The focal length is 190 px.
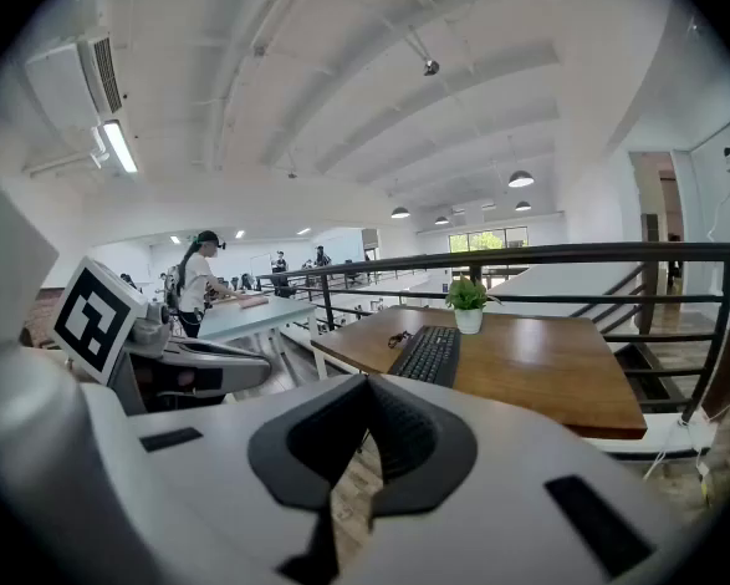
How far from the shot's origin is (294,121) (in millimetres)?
2350

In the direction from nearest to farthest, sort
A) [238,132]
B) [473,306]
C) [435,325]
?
[473,306], [435,325], [238,132]

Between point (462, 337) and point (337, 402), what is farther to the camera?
point (462, 337)

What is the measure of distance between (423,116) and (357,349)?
4.088 meters

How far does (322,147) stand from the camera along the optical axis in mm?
3215

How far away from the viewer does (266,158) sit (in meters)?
3.118

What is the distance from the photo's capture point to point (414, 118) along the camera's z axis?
263.8 cm

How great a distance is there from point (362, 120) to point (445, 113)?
156.2 centimetres

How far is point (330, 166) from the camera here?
376.7 centimetres

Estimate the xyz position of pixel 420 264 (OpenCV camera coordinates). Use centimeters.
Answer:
(32.6, -16.1, 105.8)

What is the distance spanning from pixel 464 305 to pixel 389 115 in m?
3.763

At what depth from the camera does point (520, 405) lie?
0.272 meters

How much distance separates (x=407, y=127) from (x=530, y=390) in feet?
14.136

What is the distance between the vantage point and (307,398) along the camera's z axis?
77 millimetres

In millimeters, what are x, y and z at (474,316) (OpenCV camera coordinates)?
(370, 86, 583)

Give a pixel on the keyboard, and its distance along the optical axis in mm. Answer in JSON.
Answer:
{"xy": [429, 355], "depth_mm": 503}

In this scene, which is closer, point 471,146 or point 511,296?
point 511,296

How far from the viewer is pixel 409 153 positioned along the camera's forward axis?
3697 millimetres
